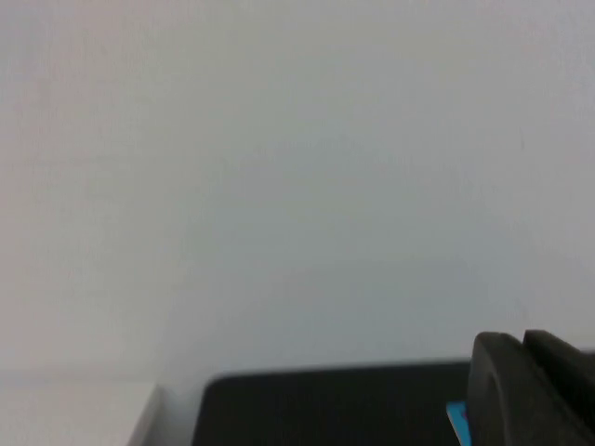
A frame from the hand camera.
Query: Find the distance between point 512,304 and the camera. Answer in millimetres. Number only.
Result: 723
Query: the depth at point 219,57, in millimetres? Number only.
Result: 609
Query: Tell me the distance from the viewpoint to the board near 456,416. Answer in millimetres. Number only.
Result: 623
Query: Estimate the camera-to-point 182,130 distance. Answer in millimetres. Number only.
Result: 630
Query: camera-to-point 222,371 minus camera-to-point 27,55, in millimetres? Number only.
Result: 132
